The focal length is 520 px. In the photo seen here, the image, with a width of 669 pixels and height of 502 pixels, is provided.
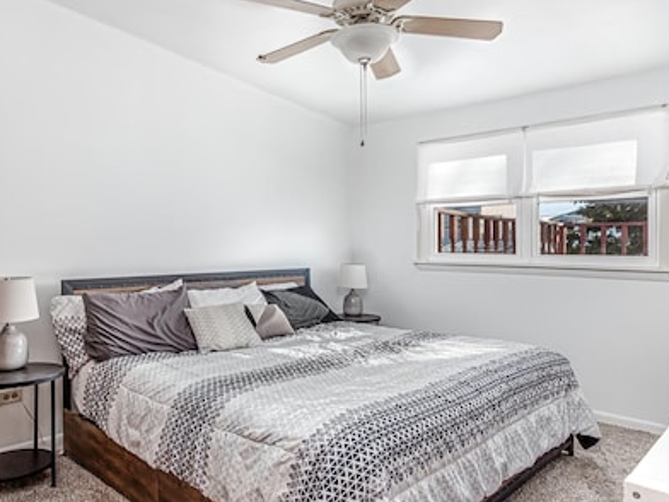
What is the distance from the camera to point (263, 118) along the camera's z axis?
4.46 metres

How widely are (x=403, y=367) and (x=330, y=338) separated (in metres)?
0.86

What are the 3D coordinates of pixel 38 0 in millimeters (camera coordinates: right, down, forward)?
(-1731, -1462, 2960)

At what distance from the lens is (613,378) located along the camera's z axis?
12.5 ft

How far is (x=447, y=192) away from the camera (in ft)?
15.6

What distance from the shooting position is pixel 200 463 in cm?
202

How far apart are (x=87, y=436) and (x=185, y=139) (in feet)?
6.94

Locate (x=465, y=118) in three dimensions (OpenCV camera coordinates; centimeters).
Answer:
(115, -117, 458)

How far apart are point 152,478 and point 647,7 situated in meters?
3.44

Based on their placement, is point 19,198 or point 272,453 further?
point 19,198

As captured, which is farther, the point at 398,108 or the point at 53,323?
the point at 398,108

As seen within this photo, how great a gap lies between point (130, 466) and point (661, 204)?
3718 millimetres

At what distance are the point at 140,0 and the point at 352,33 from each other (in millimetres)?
1375

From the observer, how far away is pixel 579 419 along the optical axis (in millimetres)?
2969

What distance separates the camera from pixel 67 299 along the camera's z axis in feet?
9.67

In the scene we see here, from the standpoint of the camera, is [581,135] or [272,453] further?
[581,135]

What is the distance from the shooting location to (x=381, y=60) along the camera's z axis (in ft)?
9.26

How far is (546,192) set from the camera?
4156 millimetres

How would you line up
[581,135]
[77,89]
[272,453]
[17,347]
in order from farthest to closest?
[581,135] → [77,89] → [17,347] → [272,453]

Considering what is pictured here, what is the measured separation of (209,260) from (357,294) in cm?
170

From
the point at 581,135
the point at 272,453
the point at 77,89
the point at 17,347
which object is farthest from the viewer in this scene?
the point at 581,135

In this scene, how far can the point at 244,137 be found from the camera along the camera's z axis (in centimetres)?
429

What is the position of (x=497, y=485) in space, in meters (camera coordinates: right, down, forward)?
(0.69, 0.99, 2.22)
